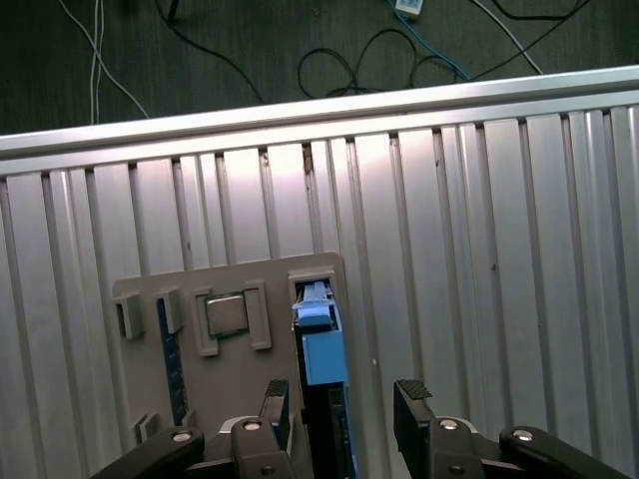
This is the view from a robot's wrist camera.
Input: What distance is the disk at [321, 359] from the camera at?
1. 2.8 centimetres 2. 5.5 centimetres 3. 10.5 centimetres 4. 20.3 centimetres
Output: 4
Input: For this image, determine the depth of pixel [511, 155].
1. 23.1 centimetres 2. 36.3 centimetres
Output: 2
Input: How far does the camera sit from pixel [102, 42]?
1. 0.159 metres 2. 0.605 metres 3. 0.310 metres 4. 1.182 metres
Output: 4
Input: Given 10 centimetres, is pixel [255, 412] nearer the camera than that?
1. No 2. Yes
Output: 1
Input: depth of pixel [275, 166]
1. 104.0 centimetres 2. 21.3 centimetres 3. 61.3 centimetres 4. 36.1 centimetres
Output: 4
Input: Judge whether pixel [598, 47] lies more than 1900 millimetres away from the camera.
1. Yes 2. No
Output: 2
